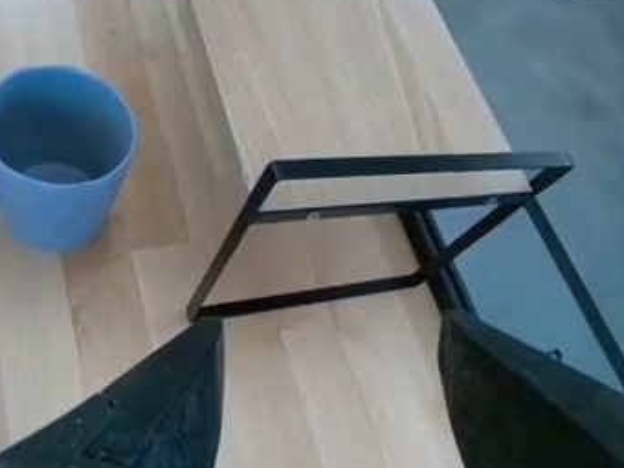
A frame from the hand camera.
Check whether the distance from the camera to pixel (x=424, y=232) is below 10 inches. (yes/no)
Answer: No.
Check whether the distance from the camera to pixel (x=323, y=417) is below 8.6 inches. (yes/no)
Answer: No.
Check whether the distance from the camera to pixel (x=103, y=167) is below 10 inches. (yes/no)
Answer: No.
Check whether the distance from the camera to pixel (x=50, y=138) is below 20 inches. (yes/no)
Answer: Yes.
